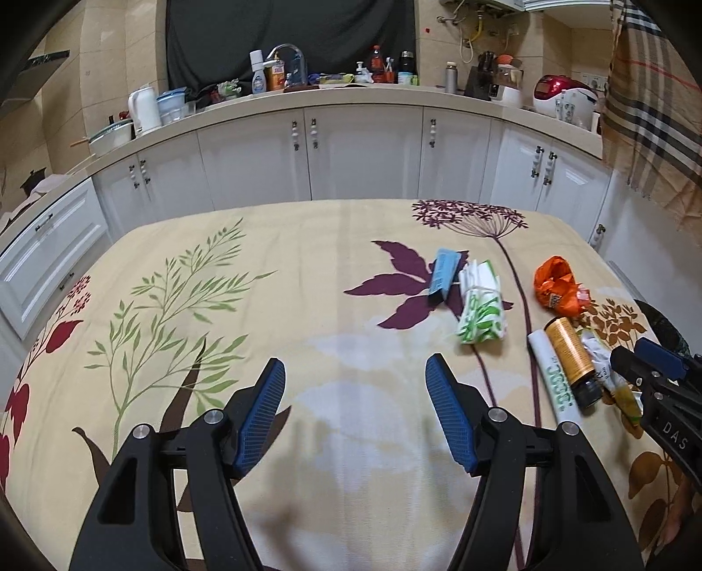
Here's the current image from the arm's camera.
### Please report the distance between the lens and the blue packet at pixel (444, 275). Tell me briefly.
Approximately 211 mm.

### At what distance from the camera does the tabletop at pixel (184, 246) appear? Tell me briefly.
Looks like 292 mm.

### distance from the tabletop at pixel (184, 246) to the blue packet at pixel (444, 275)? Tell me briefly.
They're about 306 mm apart.

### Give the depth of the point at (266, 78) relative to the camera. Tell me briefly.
It's roughly 1086 mm from the lens.

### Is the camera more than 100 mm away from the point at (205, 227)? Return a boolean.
True

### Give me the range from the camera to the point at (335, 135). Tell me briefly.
It's about 874 mm away.

